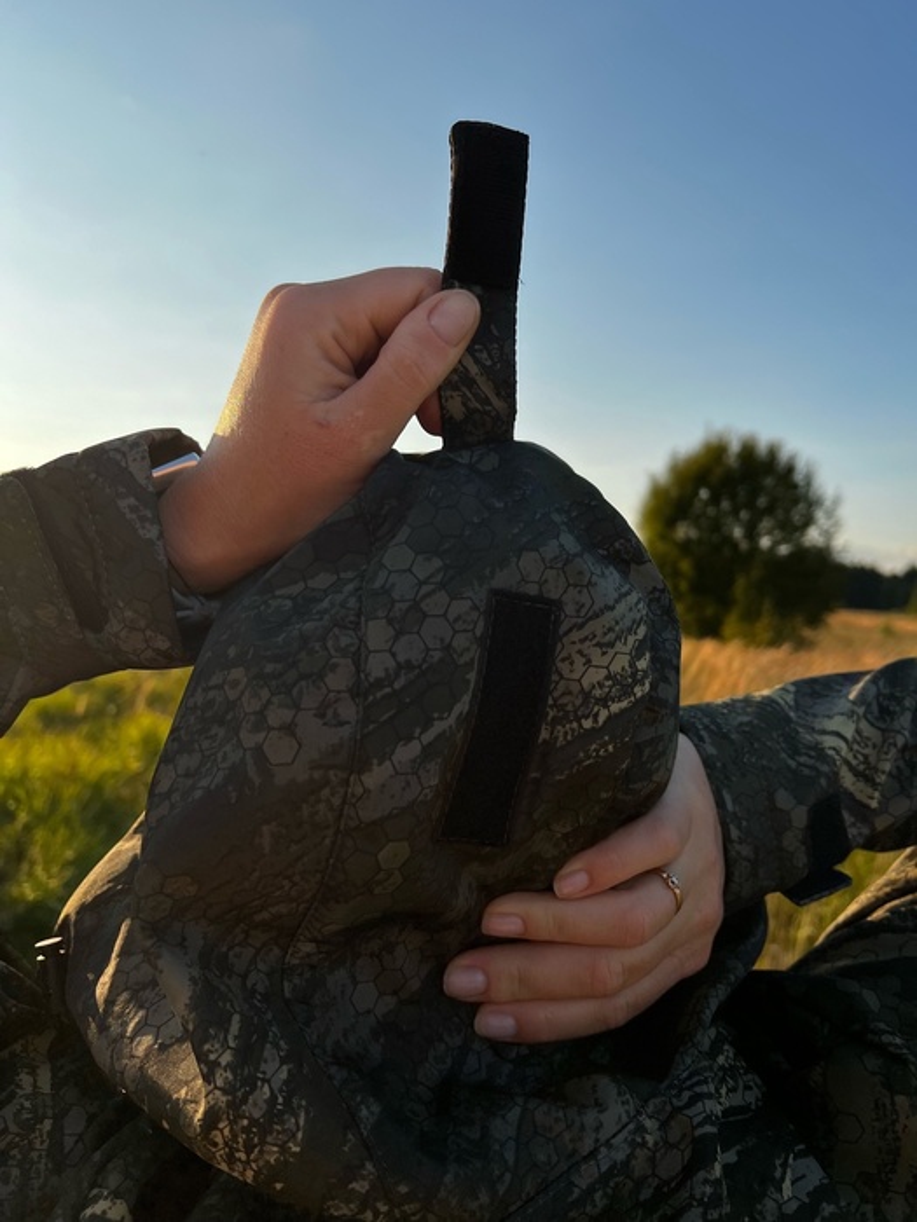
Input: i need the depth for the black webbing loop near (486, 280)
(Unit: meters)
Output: 0.530 meters.
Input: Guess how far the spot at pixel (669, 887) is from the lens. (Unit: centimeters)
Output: 57.6 centimeters.
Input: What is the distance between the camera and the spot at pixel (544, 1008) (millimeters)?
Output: 545 millimeters.
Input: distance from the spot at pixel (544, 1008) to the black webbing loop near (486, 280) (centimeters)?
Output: 24.6 centimeters.
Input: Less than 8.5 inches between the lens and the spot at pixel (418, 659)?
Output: Nope.
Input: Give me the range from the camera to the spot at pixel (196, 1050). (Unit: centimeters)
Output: 47.8 centimeters.
